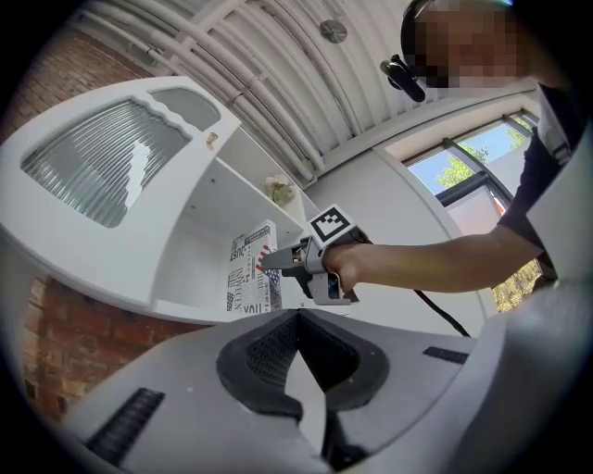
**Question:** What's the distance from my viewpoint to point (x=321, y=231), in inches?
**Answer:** Around 8.6 in.

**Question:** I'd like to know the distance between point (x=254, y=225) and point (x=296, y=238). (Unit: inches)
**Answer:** Around 7.1 in.

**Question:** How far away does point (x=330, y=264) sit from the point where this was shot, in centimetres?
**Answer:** Around 20.4 cm.

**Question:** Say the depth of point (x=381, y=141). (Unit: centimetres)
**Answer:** Around 136.6 cm.

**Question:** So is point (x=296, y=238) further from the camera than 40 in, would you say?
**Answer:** Nope.

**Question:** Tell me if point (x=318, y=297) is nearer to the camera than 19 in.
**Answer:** Yep.

